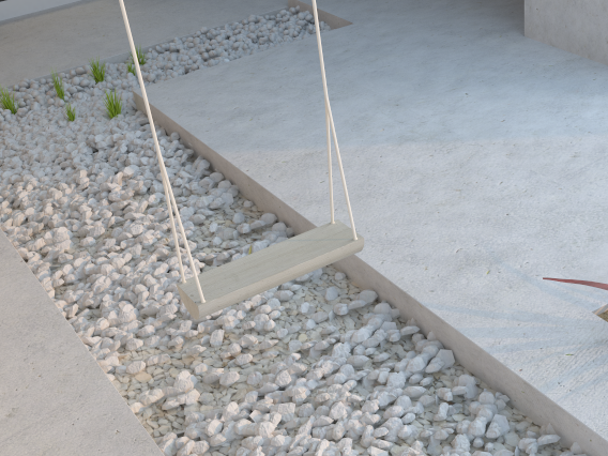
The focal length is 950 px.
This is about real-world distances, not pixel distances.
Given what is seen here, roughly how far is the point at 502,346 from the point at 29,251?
6.00 ft

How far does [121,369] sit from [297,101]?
1.71m

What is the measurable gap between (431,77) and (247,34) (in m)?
1.32

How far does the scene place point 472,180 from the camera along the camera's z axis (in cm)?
329

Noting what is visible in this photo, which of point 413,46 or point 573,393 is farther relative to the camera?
point 413,46

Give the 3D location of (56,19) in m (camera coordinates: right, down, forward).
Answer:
(-1.42, -1.19, 5.79)

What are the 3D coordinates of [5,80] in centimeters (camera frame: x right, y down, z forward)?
(-148, -72, 497)

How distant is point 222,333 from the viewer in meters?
2.84

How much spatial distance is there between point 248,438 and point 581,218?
1.30 metres

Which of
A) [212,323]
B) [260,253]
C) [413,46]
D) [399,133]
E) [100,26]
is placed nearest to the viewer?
[260,253]

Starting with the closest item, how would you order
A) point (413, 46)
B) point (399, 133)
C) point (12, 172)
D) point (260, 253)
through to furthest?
point (260, 253) → point (399, 133) → point (12, 172) → point (413, 46)

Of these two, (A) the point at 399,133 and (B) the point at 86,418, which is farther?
(A) the point at 399,133

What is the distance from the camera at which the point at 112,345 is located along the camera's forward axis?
2.86 m

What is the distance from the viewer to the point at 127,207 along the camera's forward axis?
3611mm

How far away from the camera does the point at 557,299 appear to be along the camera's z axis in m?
2.61

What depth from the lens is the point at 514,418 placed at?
2.37 m

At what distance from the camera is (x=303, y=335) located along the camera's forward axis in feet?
9.23

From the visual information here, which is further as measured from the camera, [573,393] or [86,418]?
[86,418]

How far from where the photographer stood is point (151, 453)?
2372 mm

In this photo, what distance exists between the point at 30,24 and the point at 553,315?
13.7 ft

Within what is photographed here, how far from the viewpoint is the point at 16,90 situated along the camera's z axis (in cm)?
486

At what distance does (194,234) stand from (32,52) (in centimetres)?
233

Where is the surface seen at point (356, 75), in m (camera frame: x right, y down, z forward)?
(0.24, -0.67, 4.28)
